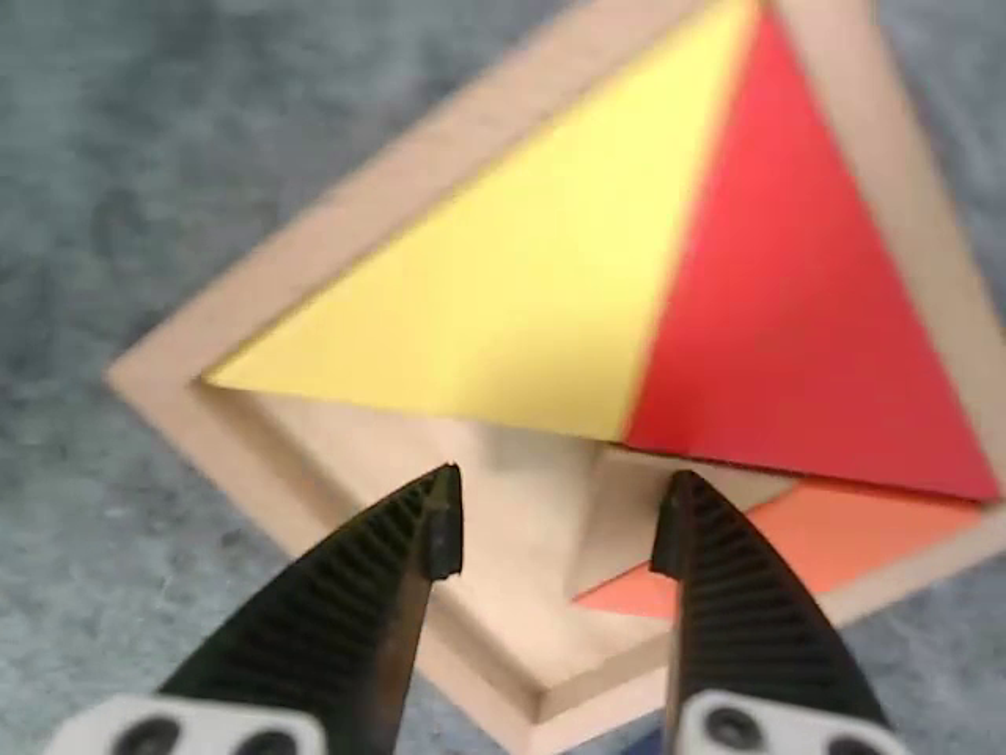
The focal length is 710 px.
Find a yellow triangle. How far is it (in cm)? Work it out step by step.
Pixel: (508, 310)
Edges: (473, 179), (634, 398)
Apparent size = √((634 - 473)² + (398 - 179)²) = 272 px
Physical size ≈ 4.3 cm
Depth = focal length · physical size / apparent size = 710 · 4.3 / 272 = 11.2 cm
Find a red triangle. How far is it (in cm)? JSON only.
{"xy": [794, 360], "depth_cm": 11.3}
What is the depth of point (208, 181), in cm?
11.0
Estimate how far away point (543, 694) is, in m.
0.156
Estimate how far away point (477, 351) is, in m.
0.114
